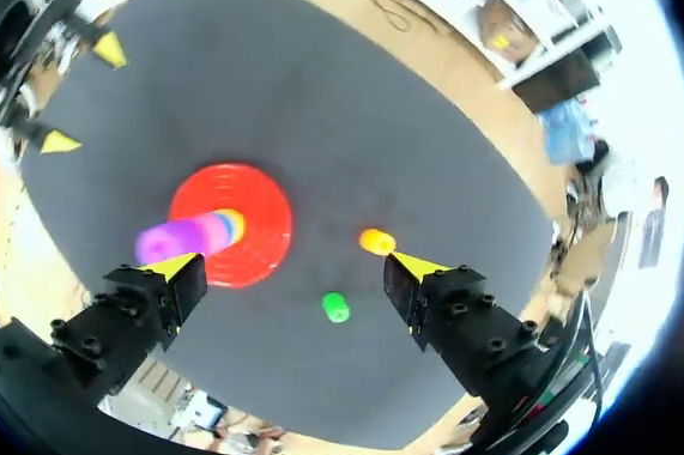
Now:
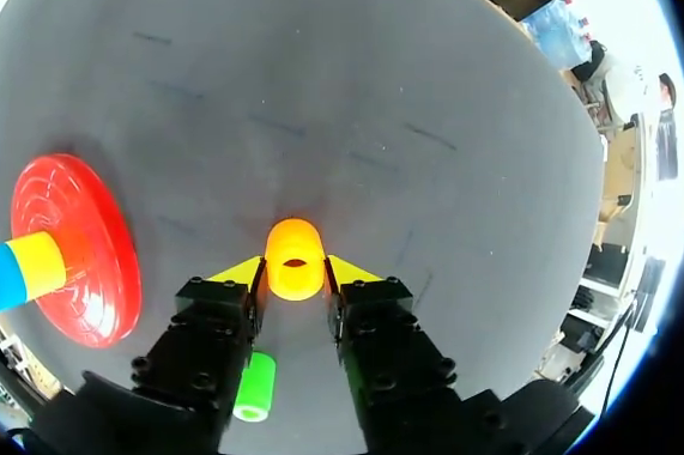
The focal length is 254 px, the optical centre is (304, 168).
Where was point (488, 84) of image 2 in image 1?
[472, 187]
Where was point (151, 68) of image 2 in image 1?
[327, 143]
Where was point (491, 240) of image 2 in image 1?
[457, 262]
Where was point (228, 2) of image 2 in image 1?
[369, 121]
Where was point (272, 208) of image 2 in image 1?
[371, 224]
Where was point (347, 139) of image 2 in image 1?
[405, 202]
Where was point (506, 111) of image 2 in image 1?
[478, 202]
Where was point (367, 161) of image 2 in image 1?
[410, 212]
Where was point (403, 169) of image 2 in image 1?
[423, 219]
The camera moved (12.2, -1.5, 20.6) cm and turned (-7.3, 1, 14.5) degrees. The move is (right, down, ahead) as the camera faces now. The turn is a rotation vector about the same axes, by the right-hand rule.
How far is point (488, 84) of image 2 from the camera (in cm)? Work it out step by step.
Same point in image 1: (472, 187)
Lens distortion: too large to triangulate
Estimated depth ≈ 16.6 cm
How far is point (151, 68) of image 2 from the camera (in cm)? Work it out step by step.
Same point in image 1: (327, 143)
Lens distortion: too large to triangulate
Estimated depth ≈ 14.8 cm
